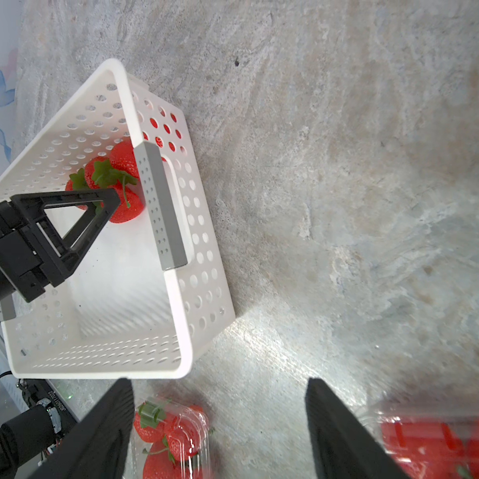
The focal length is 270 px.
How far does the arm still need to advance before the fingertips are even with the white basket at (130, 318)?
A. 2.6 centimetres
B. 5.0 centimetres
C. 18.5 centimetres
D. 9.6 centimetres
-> C
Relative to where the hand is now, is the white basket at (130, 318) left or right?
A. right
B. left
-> B
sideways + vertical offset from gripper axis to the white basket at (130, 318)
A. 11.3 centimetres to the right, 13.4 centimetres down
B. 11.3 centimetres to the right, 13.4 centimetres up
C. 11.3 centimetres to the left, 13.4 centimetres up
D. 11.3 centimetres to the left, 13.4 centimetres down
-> D
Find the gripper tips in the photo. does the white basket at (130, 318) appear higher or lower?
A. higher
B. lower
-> A
